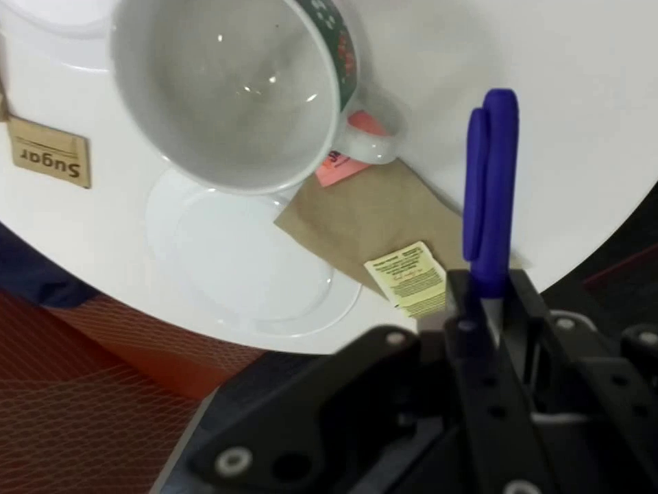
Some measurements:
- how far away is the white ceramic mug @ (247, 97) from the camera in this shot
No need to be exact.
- 33 cm
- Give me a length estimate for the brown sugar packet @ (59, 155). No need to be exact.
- 6 cm
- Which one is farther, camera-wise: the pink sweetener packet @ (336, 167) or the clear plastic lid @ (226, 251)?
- the clear plastic lid
